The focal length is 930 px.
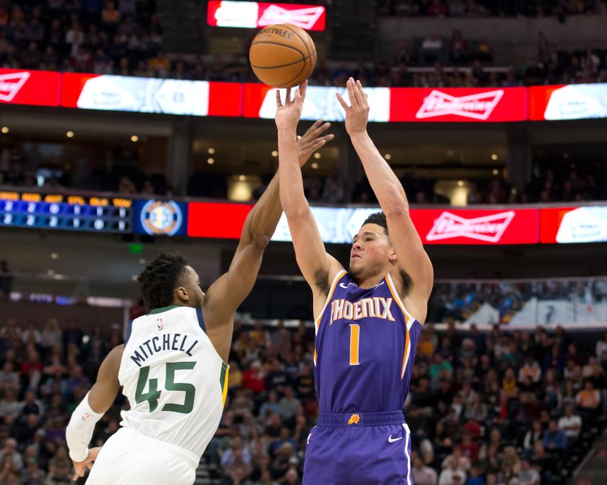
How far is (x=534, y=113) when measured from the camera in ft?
87.7

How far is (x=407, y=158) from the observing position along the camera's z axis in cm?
3216

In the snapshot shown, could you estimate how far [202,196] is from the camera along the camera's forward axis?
27.1m

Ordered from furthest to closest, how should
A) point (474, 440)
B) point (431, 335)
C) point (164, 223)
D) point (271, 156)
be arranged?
point (271, 156)
point (164, 223)
point (431, 335)
point (474, 440)

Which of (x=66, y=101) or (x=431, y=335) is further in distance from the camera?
(x=66, y=101)

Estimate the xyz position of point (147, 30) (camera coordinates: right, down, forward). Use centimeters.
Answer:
(-500, -681, 2984)

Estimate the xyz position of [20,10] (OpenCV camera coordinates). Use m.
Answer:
(-9.15, -7.51, 30.09)

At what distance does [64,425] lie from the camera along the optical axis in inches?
676

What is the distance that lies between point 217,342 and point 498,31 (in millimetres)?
27804

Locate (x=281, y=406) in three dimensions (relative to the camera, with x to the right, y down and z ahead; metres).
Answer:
(-0.42, 3.13, 17.72)

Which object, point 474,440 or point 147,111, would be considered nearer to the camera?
point 474,440

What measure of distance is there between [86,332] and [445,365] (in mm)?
8521

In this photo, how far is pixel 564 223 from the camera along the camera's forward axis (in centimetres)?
2573

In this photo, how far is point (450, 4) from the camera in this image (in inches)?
1244

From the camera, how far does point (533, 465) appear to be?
51.7 feet

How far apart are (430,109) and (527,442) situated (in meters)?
13.1

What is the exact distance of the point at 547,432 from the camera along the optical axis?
16.6 meters

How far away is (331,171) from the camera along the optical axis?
32625 millimetres

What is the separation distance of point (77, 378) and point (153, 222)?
8208mm

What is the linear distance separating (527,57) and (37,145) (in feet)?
53.8

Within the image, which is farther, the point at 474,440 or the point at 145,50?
the point at 145,50

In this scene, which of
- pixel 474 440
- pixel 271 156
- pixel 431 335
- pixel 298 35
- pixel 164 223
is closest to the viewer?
pixel 298 35

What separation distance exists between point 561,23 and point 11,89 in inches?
682
